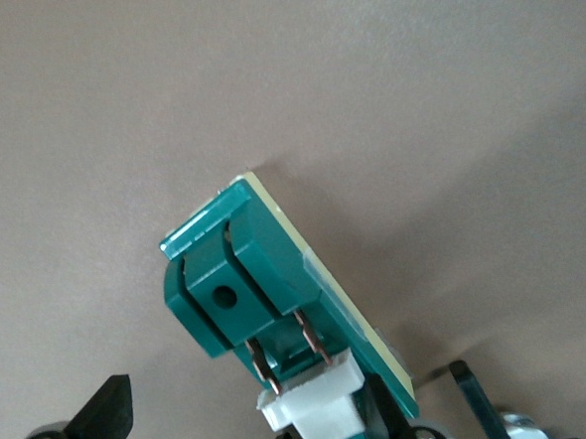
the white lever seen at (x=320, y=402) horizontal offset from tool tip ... Right: 28 mm.
